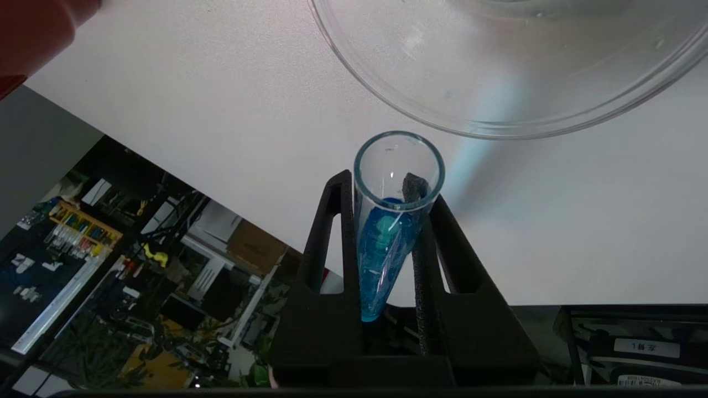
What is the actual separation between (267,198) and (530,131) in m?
0.295

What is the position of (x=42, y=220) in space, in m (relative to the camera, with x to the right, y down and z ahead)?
(-1.701, 0.132, 1.952)

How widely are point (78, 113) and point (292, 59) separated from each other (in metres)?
0.367

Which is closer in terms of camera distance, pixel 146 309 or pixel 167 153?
pixel 167 153

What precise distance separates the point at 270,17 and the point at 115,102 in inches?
10.00

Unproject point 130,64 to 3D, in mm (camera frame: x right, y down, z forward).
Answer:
(-163, -97, 262)

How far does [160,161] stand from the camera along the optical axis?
42.3cm

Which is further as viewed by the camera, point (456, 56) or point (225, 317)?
point (225, 317)

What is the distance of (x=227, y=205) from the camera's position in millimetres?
450

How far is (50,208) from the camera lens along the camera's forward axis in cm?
194.0

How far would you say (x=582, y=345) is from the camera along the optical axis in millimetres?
302

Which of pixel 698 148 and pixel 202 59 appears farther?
pixel 202 59

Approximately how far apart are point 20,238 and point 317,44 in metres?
3.676

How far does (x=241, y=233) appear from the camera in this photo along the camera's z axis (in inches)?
96.25

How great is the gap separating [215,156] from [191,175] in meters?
0.102

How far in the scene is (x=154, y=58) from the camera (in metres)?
0.241

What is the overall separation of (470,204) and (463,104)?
11.1 cm

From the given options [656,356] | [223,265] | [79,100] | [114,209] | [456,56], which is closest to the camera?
[456,56]

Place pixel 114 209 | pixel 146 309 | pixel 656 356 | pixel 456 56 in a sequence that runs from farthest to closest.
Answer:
pixel 146 309 > pixel 114 209 > pixel 656 356 > pixel 456 56

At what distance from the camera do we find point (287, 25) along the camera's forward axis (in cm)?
16.4

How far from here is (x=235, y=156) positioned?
31.4 centimetres

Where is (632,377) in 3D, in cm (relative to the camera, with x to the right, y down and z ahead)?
(19.9, 12.8, 24.9)

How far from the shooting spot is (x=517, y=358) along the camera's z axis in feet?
0.218
